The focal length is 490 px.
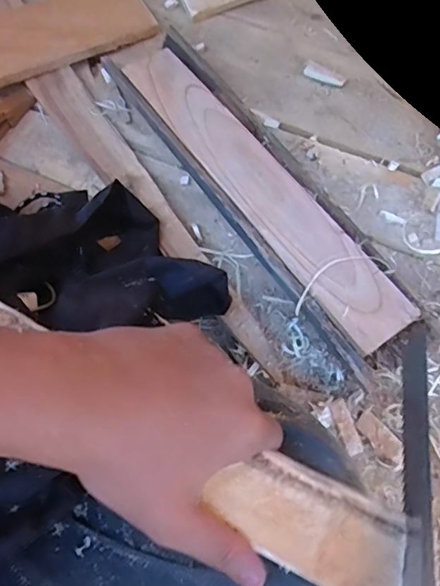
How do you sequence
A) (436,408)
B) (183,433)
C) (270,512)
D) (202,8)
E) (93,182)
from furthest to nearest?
(202,8), (93,182), (436,408), (270,512), (183,433)

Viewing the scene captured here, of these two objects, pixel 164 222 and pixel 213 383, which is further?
pixel 164 222

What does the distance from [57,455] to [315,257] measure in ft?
0.98

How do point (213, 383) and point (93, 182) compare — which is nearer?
point (213, 383)

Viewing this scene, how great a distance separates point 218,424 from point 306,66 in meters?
0.49

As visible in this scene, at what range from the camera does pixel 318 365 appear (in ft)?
1.56

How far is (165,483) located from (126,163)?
375 mm

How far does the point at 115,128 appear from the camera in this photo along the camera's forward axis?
54.2cm

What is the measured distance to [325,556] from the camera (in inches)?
9.85

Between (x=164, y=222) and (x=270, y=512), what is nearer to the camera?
(x=270, y=512)

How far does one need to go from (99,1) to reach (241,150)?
1.021ft

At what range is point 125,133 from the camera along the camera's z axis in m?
0.55

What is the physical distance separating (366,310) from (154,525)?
0.27 meters

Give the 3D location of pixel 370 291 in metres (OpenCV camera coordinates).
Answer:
(0.128, -0.002, 0.429)

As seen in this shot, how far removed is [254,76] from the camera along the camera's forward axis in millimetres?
582

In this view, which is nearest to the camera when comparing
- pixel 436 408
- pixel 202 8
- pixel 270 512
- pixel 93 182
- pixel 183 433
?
pixel 183 433

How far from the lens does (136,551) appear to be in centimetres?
25.5

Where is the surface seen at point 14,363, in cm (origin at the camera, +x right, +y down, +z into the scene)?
(-8.3, 2.9, 19.9)

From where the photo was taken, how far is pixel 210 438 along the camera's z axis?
0.737 ft

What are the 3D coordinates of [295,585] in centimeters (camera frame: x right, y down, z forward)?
(3.7, 14.3, 25.1)

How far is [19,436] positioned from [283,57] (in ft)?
1.80

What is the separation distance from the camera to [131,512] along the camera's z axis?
0.22 metres

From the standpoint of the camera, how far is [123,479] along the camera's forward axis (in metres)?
0.21
